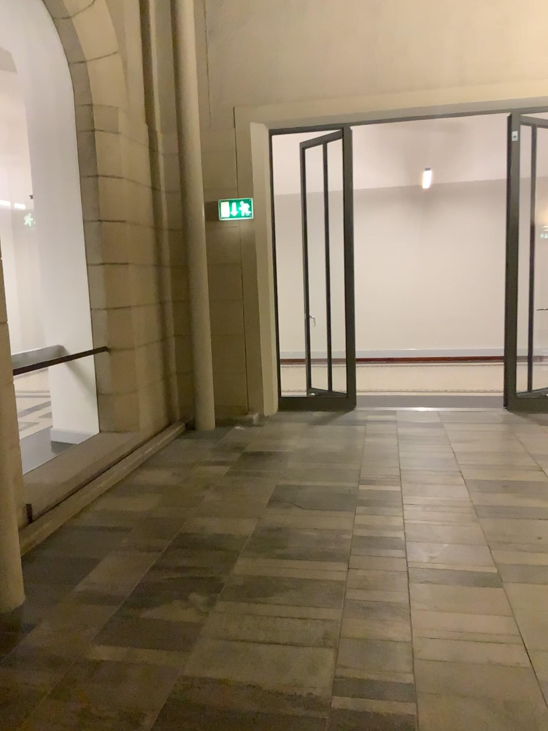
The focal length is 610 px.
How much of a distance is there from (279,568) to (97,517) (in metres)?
1.41

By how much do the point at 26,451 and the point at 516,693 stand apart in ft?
10.6

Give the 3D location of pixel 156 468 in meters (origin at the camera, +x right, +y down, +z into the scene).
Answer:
(-0.95, 0.91, 4.99)

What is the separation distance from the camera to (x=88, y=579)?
3117 mm

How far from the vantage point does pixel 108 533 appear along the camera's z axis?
3680 millimetres

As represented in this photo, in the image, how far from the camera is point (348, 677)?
232cm

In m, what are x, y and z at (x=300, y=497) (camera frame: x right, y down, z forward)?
(0.19, 0.96, 4.21)

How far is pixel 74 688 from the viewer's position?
231cm

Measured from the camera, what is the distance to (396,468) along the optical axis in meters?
4.70

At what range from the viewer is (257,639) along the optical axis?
257 cm

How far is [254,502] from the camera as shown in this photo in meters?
4.14

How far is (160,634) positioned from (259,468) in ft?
7.60

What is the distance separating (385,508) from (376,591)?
1.04 meters

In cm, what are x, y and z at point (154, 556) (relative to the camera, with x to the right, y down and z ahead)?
(-66, 110, 336)

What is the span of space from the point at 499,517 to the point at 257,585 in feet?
5.38

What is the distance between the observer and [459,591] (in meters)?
2.90

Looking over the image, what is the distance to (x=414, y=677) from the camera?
91.0 inches
